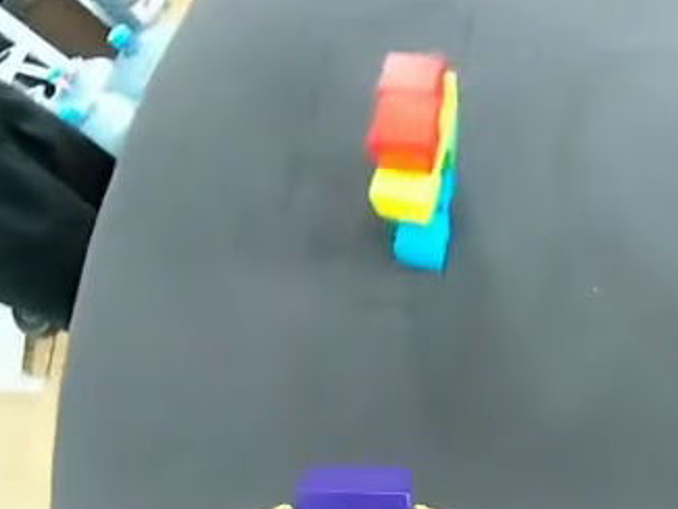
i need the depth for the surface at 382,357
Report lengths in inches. Roughly 11.6 inches
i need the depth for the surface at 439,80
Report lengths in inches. Roughly 8.4 inches
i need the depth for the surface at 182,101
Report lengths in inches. Roughly 16.9 inches
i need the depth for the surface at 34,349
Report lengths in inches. Roughly 52.9 inches
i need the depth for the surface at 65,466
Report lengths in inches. Roughly 13.5 inches
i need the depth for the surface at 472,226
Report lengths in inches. Roughly 12.0 inches
